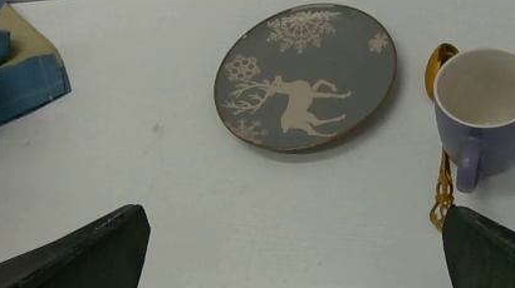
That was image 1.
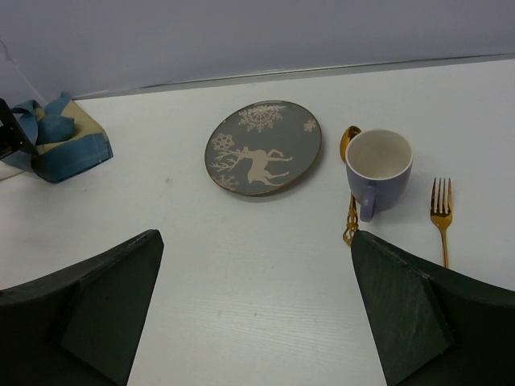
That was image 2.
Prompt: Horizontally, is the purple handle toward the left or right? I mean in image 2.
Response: Right

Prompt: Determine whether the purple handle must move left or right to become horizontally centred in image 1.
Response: Left

